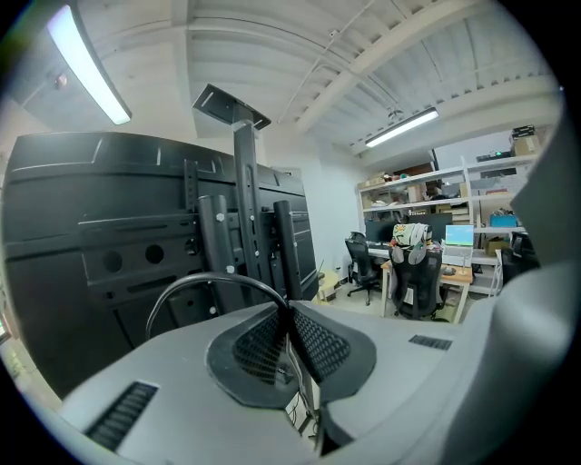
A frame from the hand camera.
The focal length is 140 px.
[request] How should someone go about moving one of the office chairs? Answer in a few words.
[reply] Roll it slowly, holding the backrest.
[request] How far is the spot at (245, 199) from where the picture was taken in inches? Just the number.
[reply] 12.8
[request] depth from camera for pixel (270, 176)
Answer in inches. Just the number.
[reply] 23.7
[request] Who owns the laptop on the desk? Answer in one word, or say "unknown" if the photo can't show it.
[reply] Unknown
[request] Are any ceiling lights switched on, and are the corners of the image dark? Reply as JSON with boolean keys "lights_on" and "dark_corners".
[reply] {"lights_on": true, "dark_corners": true}
